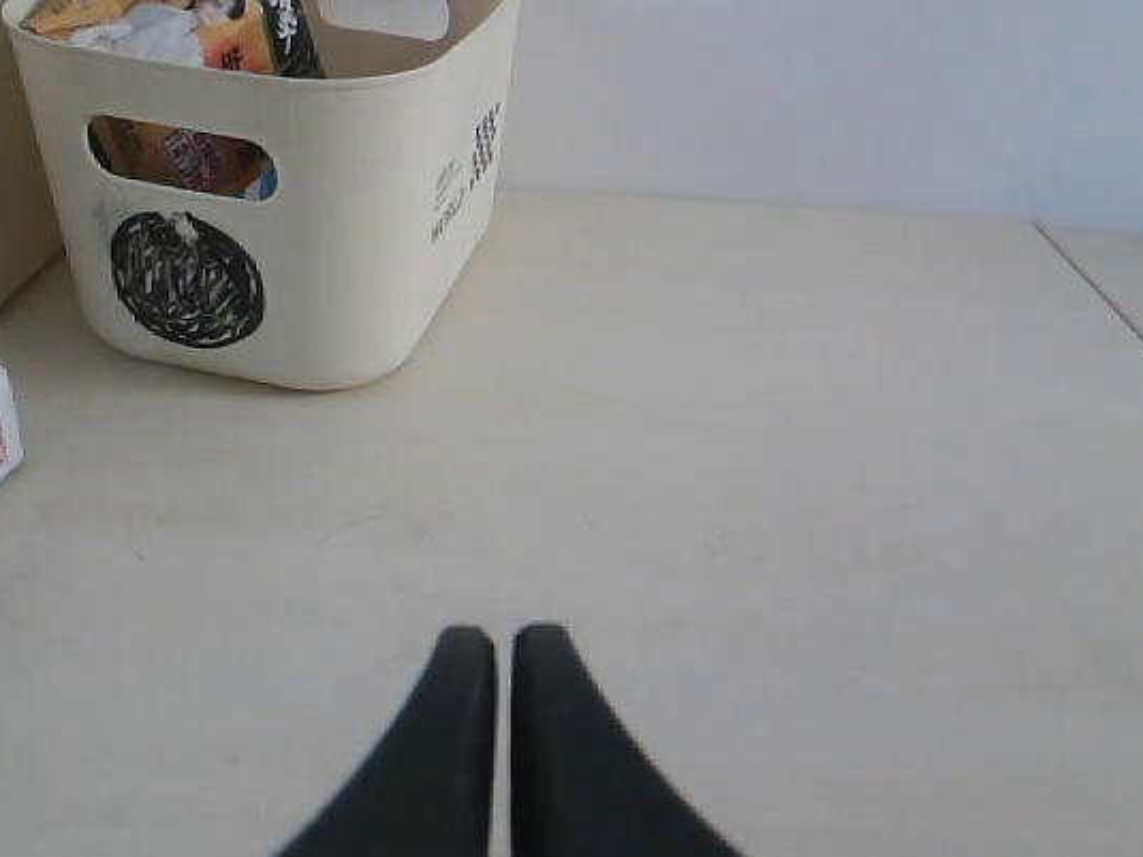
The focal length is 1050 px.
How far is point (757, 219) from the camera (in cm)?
65.3
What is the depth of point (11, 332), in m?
0.48
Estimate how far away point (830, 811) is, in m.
0.31
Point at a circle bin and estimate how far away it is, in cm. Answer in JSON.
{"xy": [340, 268], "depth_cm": 42.1}
